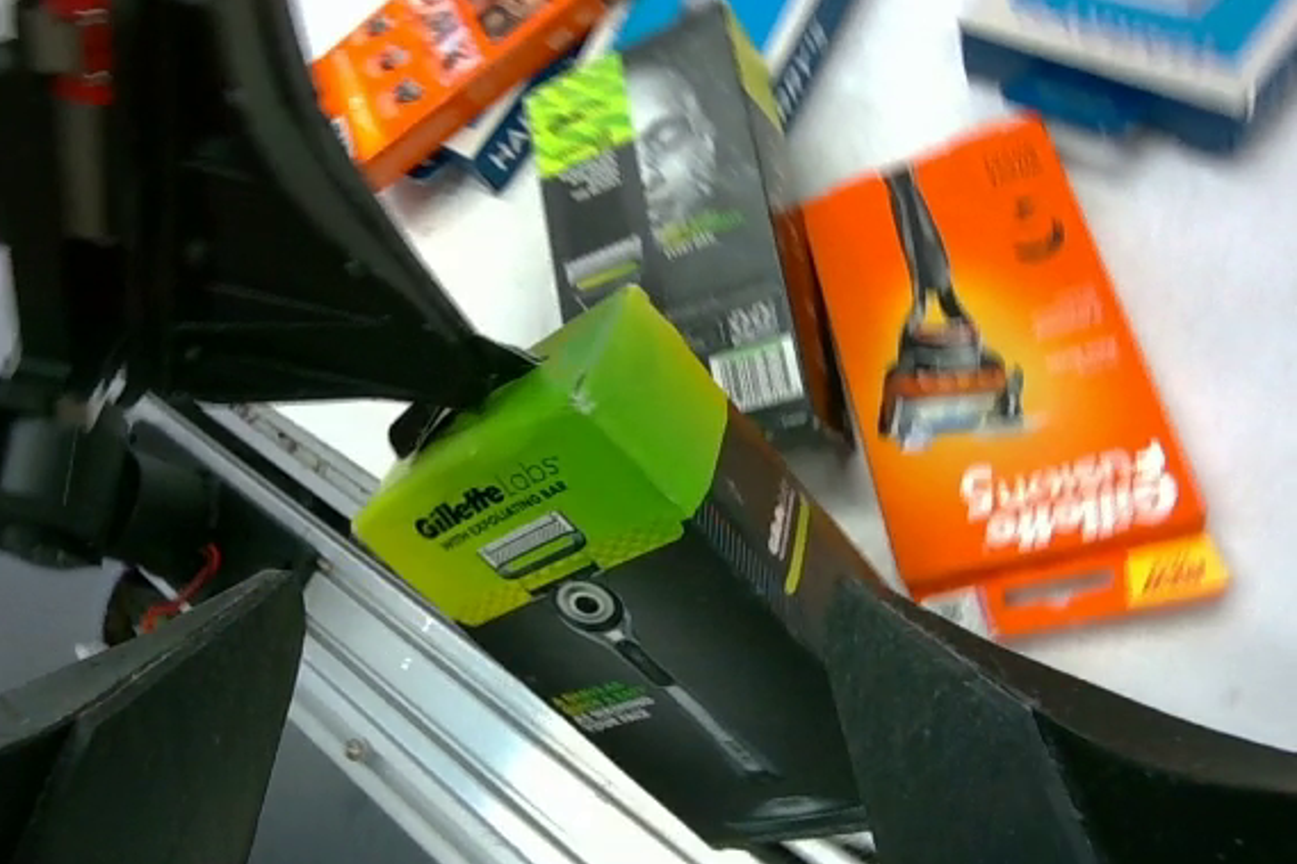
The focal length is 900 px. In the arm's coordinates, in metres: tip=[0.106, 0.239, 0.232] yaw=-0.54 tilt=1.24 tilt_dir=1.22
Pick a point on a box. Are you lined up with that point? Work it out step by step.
Box: at (609, 527)
Spot straight below the gripper: (740, 651)
Error right in the image: about -0.020 m
Error up in the image: about 0.028 m
Image right, in the arm's axes = (cos(yaw), sin(yaw)) = (cos(-0.54), sin(-0.54)) = (0.858, -0.514)
Image up, in the arm's axes = (-sin(yaw), cos(yaw)) = (0.514, 0.858)
Move = error right * image right + error up * image up = -0.020 * (0.858, -0.514) + 0.028 * (0.514, 0.858) = (-0.003, 0.034) m
Goal = tip + move = (0.106, 0.239) + (-0.003, 0.034) = (0.103, 0.273) m
Length of the move = sqrt((-0.003)^2 + 0.034^2) = 0.034 m
Lined up (within 0.02 m)? 0.034 >= 0.02, so no
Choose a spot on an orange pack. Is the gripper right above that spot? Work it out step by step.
Orange pack: at (1031, 470)
Spot straight below the gripper: (740, 651)
Error right in the image: about 0.078 m
Error up in the image: about 0.071 m
Image right, in the arm's axes = (cos(yaw), sin(yaw)) = (cos(-0.54), sin(-0.54)) = (0.858, -0.514)
Image up, in the arm's axes = (-sin(yaw), cos(yaw)) = (0.514, 0.858)
Move = error right * image right + error up * image up = 0.078 * (0.858, -0.514) + 0.071 * (0.514, 0.858) = (0.103, 0.021) m
Goal = tip + move = (0.106, 0.239) + (0.103, 0.021) = (0.209, 0.260) m
Length of the move = sqrt(0.103^2 + 0.021^2) = 0.105 m
Lined up (within 0.02 m)? 0.105 >= 0.02, so no
